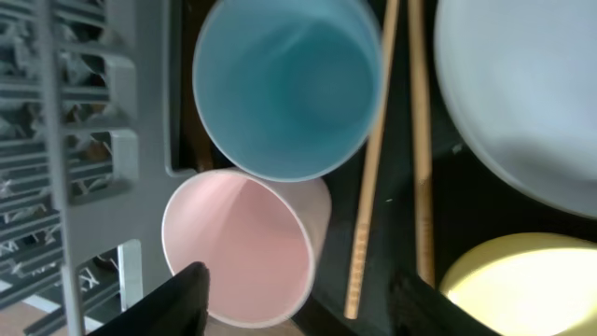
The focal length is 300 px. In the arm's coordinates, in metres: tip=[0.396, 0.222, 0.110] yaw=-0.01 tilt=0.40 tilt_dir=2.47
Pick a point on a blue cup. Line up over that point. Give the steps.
Blue cup: at (286, 64)
Going straight down, the gripper lands at: (320, 238)
Error right in the picture ≈ -0.035 m
Error up in the picture ≈ 0.077 m
Picture right, in the arm's axes = (cos(yaw), sin(yaw)) = (cos(-0.01), sin(-0.01)) = (1.000, -0.010)
Picture up, in the arm's axes = (-sin(yaw), cos(yaw)) = (0.010, 1.000)
Move = error right × picture right + error up × picture up = -0.035 × (1.000, -0.010) + 0.077 × (0.010, 1.000) = (-0.034, 0.077) m
Goal = tip + move = (0.396, 0.222) + (-0.034, 0.077) = (0.362, 0.299) m
Length of the move = √((-0.034)² + 0.077²) = 0.084 m
Lined up to begin with (within 0.02 m)? 0.084 ≥ 0.02, so no
